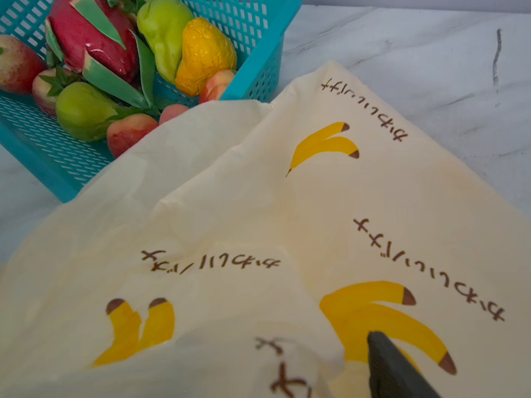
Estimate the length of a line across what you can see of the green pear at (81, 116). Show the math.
Physical size ~ 5.9 cm
Endpoints: (72, 136), (96, 88)
Size in pixels = sqrt((96 - 72)**2 + (136 - 88)**2) = 54 px
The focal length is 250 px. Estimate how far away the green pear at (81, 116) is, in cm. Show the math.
Depth = focal length * physical size / size in pixels = 250 * 5.9 / 54 = 27.3 cm
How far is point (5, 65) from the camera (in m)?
0.286
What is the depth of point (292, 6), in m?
0.213
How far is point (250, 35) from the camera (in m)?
0.291
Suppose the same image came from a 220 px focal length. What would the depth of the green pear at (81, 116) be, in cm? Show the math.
Depth = focal length * physical size / size in pixels = 220 * 5.9 / 54 = 24.0 cm
